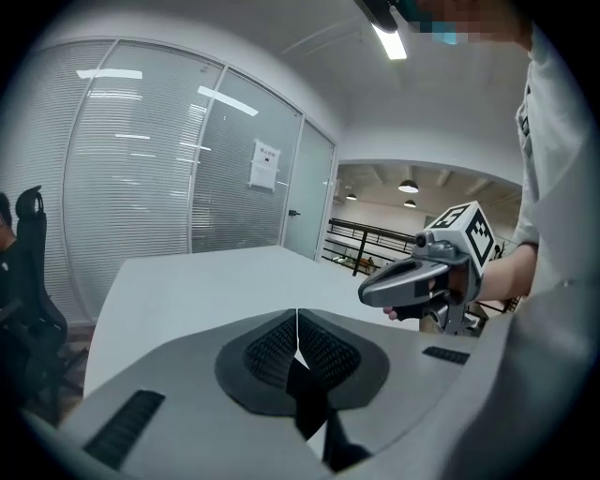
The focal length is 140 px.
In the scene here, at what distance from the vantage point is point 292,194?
1.68m

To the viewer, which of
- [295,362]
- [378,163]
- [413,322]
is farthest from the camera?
[378,163]

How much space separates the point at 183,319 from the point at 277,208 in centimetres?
139.6

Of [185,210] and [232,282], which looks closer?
[232,282]

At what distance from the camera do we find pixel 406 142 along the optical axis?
1.48m

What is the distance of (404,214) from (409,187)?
187.6 centimetres

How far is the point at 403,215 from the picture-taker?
13.046ft

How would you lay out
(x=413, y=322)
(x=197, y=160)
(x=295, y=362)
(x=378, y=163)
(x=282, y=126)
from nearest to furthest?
1. (x=295, y=362)
2. (x=413, y=322)
3. (x=197, y=160)
4. (x=282, y=126)
5. (x=378, y=163)

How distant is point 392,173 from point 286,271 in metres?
3.94

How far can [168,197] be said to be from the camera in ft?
2.69

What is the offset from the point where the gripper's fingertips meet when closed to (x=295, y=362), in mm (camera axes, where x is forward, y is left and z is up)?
(111, 6, -186)

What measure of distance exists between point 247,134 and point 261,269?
1224 mm

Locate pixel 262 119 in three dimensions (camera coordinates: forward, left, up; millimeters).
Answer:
(1134, 322, 1170)

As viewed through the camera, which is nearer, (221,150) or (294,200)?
(221,150)

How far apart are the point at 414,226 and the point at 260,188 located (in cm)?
489.9

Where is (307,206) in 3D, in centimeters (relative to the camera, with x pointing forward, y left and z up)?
(192.3, -18.0, 43.8)

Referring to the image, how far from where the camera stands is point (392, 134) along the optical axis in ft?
5.23

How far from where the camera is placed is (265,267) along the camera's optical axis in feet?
2.17

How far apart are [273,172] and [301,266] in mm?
1109

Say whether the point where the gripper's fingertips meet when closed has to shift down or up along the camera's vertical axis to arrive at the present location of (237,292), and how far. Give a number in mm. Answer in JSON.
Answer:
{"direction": "down", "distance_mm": 127}

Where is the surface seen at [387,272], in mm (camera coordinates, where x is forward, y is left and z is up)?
(161, -120, -44)

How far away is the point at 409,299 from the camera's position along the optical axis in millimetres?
108

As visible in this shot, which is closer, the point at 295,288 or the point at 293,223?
the point at 295,288

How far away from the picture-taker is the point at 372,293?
0.413 ft

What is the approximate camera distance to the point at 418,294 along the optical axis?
104 millimetres

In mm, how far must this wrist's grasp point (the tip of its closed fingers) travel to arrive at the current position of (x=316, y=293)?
424

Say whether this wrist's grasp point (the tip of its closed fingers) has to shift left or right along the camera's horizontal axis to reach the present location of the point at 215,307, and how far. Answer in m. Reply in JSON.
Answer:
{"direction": "left", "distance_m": 0.234}
